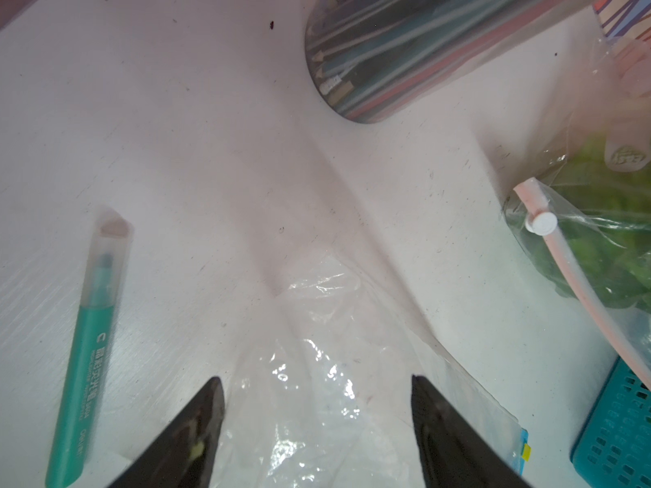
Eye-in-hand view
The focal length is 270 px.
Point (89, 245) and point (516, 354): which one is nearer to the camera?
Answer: point (89, 245)
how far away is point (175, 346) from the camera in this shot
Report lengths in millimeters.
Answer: 165mm
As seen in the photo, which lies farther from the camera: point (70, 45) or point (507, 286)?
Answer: point (507, 286)
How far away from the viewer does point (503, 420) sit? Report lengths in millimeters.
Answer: 286mm
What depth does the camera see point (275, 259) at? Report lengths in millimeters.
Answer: 182mm
